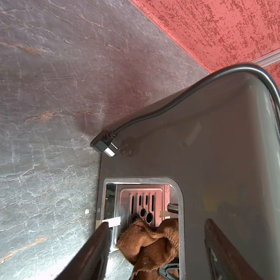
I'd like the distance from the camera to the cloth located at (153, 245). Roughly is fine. Approx. 278 mm.
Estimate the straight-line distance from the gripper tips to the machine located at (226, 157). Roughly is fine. Approx. 77 mm.
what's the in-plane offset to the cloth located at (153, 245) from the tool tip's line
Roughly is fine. Left by 7 mm, down by 194 mm.
